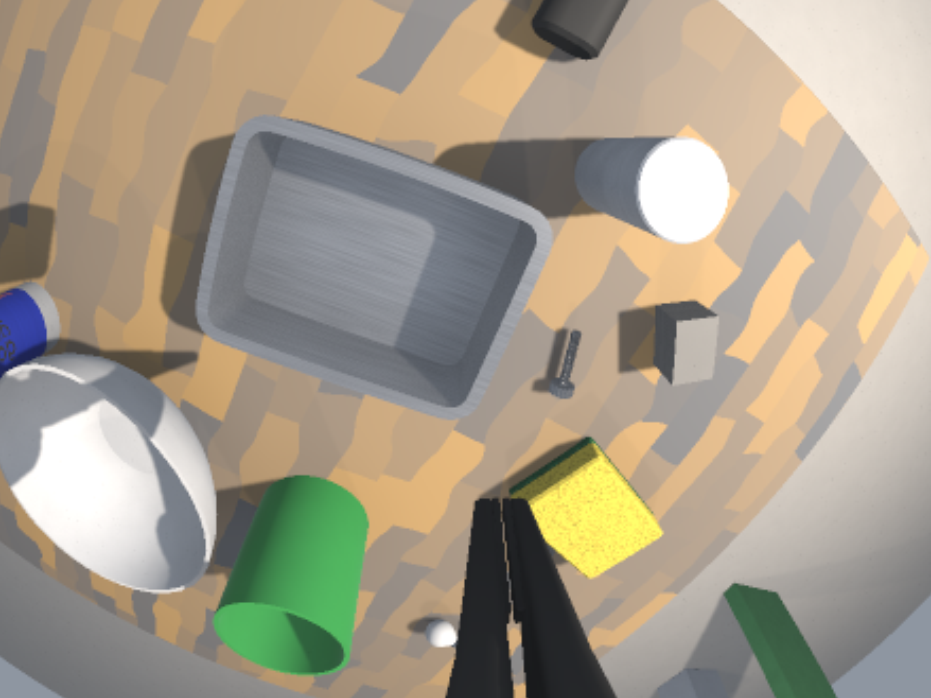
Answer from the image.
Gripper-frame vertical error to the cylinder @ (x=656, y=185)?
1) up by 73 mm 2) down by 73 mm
1
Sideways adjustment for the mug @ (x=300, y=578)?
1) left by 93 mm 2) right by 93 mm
1
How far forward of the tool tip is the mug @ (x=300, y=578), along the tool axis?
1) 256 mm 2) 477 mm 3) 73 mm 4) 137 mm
3
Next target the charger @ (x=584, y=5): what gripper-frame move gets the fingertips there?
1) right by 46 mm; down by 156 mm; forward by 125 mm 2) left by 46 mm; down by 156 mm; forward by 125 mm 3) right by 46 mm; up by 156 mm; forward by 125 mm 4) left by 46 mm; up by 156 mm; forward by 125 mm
3
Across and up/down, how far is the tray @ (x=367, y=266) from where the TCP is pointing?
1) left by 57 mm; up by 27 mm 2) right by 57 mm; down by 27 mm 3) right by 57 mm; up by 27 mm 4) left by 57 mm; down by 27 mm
1
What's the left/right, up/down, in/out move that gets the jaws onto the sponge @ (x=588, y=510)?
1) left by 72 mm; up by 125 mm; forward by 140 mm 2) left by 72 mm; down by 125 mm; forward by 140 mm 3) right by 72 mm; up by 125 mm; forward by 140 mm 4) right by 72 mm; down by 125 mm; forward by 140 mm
4
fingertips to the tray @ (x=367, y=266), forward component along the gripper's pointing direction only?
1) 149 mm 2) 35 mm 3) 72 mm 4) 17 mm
1
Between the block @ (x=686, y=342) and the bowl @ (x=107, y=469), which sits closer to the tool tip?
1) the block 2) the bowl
1
